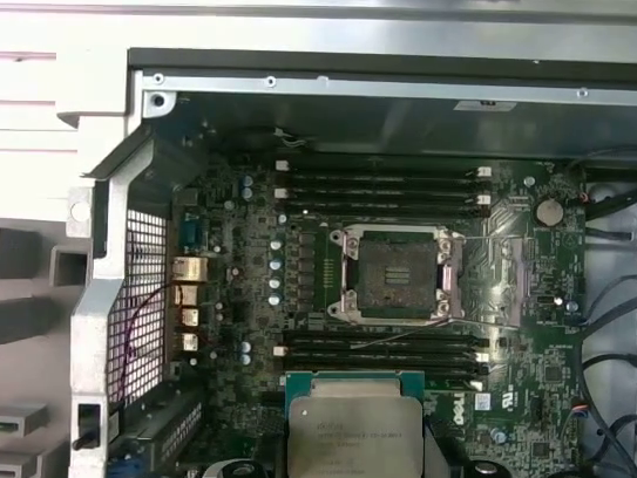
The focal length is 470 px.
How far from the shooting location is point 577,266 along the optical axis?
35.1 cm

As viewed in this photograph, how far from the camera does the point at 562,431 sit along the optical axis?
0.344 metres

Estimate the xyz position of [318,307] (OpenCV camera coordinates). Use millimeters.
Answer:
(0, 52, 353)

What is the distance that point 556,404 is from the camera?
346mm

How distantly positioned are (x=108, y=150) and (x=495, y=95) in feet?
0.573

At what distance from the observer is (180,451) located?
289 millimetres

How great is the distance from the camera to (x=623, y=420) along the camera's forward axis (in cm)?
34.0

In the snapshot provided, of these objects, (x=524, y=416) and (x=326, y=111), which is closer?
(x=326, y=111)

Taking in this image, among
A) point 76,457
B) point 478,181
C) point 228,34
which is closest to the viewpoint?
point 76,457

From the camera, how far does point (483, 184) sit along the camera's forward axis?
340mm

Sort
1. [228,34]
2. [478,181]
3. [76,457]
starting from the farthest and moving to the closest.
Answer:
[228,34]
[478,181]
[76,457]

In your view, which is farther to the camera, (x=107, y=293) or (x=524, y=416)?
(x=524, y=416)

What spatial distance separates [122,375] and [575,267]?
323 millimetres

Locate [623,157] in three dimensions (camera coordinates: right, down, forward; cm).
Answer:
(22.6, -6.1, 34.0)

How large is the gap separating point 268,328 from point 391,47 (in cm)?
24.7

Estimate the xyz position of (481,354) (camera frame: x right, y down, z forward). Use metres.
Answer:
(0.118, 0.084, 0.330)

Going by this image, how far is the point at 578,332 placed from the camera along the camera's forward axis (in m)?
0.348

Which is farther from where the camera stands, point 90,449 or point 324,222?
point 324,222

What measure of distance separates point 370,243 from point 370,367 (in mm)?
94

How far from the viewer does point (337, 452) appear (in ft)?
0.479

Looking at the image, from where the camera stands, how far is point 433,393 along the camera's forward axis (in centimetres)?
34.1

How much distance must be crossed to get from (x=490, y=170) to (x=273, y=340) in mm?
210

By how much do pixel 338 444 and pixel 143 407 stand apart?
0.586 feet
